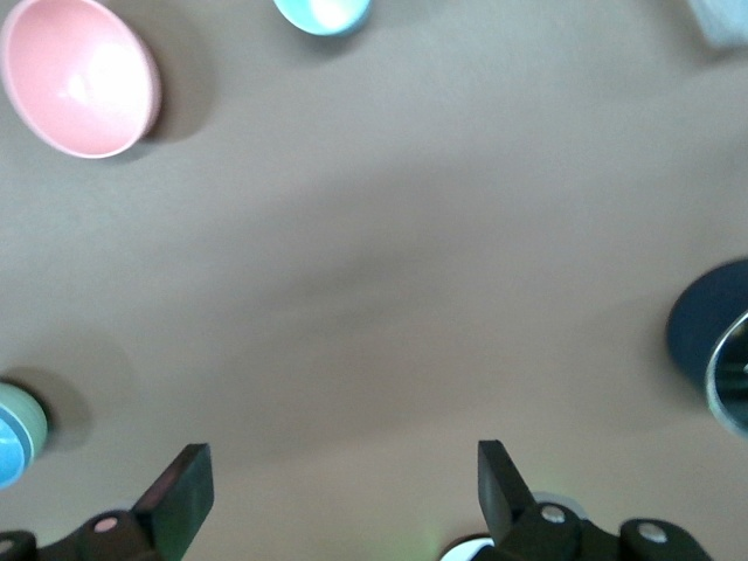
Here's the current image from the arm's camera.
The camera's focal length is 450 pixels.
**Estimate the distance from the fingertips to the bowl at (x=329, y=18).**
37 centimetres.

